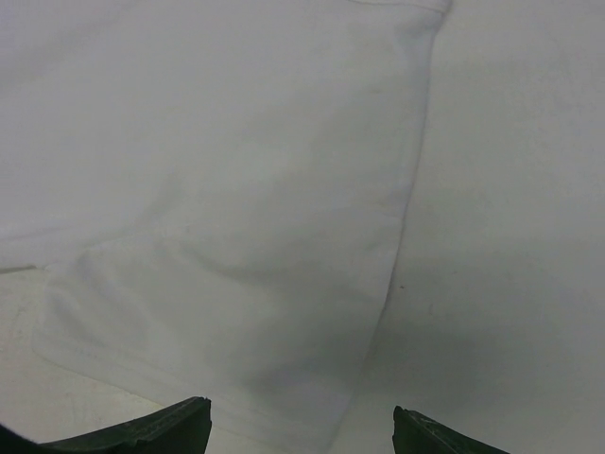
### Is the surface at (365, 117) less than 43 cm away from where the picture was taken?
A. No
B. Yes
B.

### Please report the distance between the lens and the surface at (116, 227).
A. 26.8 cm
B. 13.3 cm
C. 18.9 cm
C.

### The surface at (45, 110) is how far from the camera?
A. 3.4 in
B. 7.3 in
B.

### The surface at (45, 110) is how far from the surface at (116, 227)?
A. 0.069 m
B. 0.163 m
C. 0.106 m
A.

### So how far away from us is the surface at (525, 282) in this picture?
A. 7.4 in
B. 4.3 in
A.

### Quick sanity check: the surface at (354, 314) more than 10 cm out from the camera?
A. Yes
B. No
A.

